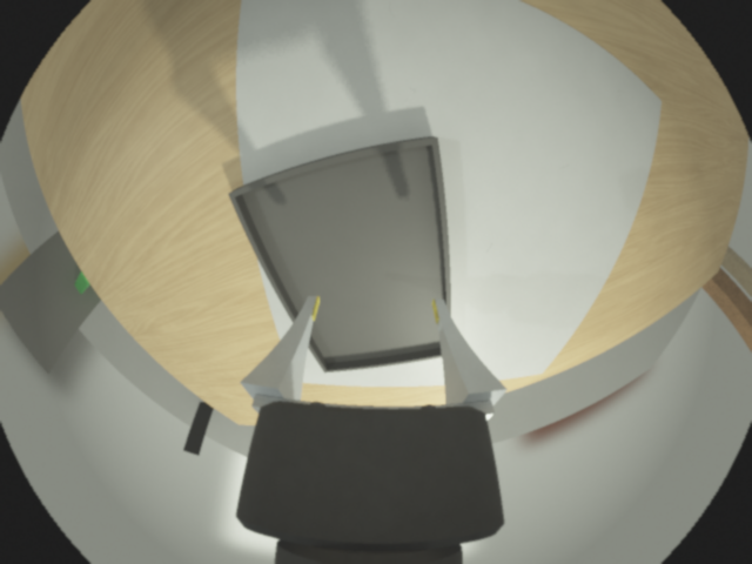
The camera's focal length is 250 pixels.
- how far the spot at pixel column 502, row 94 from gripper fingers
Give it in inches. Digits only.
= 5.5
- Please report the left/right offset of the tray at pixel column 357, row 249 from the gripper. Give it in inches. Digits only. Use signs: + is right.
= -0.5
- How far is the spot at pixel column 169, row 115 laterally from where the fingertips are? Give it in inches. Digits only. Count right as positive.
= -5.2
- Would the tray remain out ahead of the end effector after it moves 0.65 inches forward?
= Yes.
